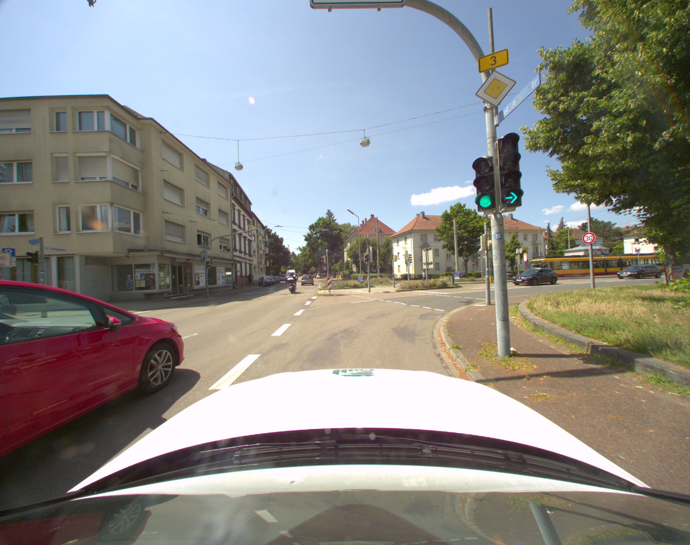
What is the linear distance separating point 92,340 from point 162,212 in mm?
20121

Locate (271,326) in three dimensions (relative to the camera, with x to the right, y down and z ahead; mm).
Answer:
(-2267, 1587, 7430)

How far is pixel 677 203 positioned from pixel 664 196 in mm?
2193

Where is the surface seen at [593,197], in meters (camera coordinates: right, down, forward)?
(7.43, -2.22, 7.87)

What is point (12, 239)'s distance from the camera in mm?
15148

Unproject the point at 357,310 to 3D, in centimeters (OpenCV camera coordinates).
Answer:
(33, 157, 1048)

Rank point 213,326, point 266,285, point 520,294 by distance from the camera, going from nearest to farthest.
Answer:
point 213,326, point 520,294, point 266,285

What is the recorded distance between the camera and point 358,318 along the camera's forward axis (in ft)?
27.8

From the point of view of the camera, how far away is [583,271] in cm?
3993

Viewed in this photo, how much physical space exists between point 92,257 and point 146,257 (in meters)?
2.76

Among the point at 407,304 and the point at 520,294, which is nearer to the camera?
the point at 407,304

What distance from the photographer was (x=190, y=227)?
22.2 meters

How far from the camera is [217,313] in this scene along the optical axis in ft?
35.0

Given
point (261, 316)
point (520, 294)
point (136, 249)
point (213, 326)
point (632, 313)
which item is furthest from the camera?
point (136, 249)

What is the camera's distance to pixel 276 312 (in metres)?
10.3

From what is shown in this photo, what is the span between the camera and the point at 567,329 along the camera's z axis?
4922 mm

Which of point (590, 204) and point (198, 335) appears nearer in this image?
point (198, 335)

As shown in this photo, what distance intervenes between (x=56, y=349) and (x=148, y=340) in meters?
1.03

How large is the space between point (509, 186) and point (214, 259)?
24437 mm

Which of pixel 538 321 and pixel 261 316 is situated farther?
pixel 261 316

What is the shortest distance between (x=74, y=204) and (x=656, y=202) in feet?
87.0

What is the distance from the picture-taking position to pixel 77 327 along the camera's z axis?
2268mm

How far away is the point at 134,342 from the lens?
9.93ft
